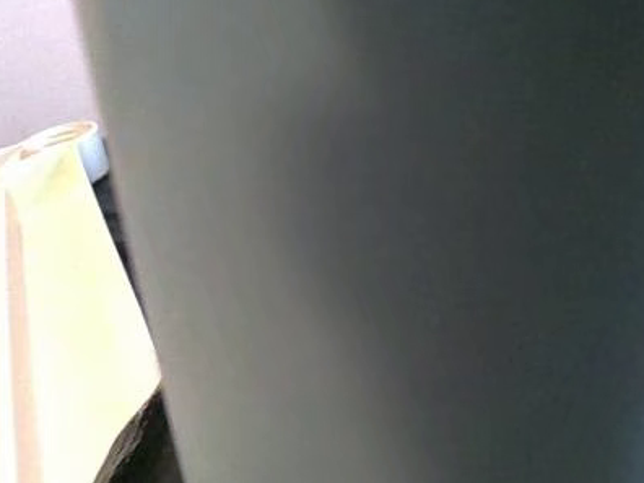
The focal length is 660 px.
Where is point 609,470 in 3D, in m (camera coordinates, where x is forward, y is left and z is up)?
(0.047, -0.021, -0.017)

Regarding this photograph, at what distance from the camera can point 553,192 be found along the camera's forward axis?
1.63 inches

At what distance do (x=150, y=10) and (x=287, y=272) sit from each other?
34mm

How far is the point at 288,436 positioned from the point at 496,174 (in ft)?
0.085

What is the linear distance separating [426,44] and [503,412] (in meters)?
0.026

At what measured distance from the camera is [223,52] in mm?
52

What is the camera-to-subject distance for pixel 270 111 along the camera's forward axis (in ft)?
0.156

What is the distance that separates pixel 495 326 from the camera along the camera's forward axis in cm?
4.4

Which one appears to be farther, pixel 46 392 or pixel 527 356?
pixel 46 392

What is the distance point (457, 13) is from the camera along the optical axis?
0.040 metres

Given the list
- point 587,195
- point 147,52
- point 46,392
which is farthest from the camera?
point 46,392

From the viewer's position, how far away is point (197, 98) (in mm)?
56

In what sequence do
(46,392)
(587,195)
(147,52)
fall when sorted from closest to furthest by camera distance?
1. (587,195)
2. (147,52)
3. (46,392)

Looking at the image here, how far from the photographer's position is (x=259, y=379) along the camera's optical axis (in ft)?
0.169

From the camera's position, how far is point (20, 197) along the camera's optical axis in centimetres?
42.1

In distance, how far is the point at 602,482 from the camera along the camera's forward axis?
1.86 inches

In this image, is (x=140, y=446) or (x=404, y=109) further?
(x=140, y=446)

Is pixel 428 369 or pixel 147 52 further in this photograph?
pixel 147 52

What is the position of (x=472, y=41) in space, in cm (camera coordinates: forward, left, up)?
(4.0, -0.9, 1.2)

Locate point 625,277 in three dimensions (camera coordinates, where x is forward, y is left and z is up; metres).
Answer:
(0.043, -0.020, -0.002)

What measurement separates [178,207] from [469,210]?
26mm
